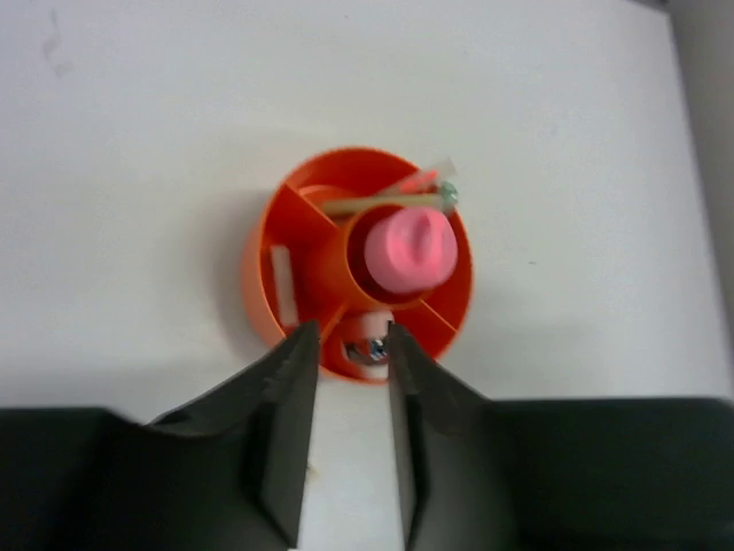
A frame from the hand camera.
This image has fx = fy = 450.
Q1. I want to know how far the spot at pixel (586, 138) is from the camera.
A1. 0.531 m from the camera.

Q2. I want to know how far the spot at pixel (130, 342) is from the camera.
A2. 0.296 m from the camera.

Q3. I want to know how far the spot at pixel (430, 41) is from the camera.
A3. 0.448 m from the camera.

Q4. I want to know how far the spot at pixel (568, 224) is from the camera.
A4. 0.494 m from the camera.

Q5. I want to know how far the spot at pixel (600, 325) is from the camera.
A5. 0.492 m from the camera.

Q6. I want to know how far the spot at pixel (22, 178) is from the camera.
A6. 0.284 m from the camera.

